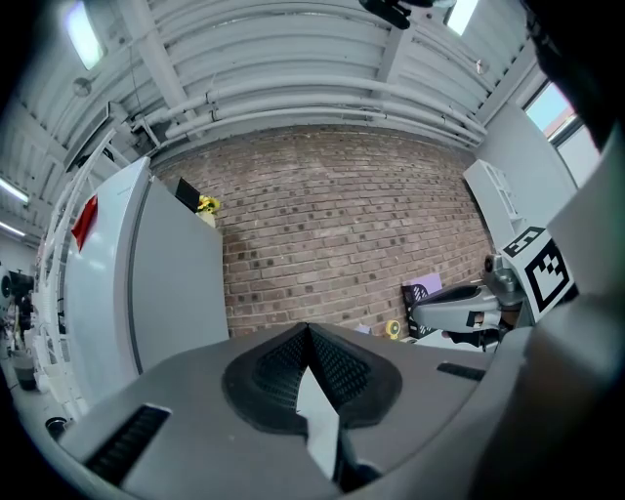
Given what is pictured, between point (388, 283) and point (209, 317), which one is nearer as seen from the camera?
point (209, 317)

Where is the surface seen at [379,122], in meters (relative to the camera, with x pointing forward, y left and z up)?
(1.222, -0.743, 1.383)

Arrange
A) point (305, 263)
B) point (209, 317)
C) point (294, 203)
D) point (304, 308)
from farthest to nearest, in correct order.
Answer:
point (294, 203) → point (305, 263) → point (304, 308) → point (209, 317)

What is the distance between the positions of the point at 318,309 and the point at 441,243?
101.5 cm

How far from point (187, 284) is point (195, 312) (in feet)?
0.354

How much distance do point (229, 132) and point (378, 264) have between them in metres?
1.715

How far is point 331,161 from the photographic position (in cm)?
101.1

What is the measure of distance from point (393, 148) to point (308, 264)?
134.3cm

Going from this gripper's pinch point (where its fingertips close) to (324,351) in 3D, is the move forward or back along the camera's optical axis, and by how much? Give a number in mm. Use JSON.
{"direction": "back", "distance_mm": 33}

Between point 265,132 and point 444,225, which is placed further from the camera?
point 265,132

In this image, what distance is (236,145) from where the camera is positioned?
3.384ft

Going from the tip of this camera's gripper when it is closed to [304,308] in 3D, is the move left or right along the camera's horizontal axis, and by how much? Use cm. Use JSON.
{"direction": "left", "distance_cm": 4.3}

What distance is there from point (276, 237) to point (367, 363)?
0.816 m

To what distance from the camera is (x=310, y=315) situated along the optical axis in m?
0.726

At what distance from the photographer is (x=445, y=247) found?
884 millimetres

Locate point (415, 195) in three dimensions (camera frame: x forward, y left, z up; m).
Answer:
(0.985, -0.826, 0.425)

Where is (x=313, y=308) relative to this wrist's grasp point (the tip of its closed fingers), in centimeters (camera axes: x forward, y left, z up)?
(62.8, -0.7, -25.4)

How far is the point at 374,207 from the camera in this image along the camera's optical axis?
92.1 centimetres

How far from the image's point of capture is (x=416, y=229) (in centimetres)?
90.1

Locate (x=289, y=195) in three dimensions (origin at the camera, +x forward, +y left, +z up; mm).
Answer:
(906, 137, 344)

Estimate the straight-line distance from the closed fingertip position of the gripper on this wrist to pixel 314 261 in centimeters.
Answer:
69.3

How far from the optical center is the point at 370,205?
3.029 feet

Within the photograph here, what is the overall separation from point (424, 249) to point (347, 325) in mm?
726

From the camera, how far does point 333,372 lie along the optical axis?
0.221 ft

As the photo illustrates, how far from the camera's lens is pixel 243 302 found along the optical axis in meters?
0.724

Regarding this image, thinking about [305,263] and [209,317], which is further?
[305,263]

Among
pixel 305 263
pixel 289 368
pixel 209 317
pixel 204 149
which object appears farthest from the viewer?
pixel 204 149
